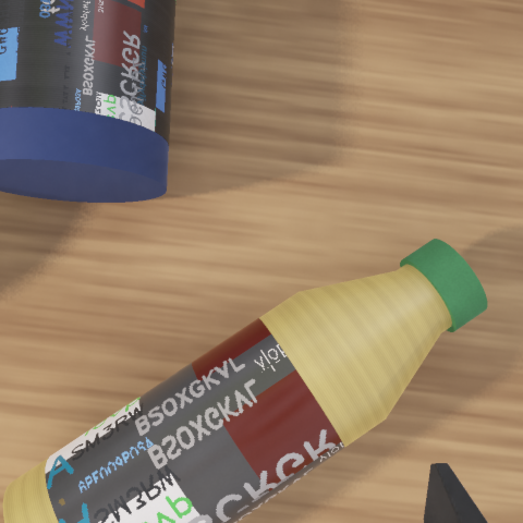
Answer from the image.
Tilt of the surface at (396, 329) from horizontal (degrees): 21
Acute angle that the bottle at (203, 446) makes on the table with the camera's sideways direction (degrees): 33
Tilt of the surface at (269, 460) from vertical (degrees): 64
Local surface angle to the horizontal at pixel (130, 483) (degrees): 14
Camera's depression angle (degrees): 84
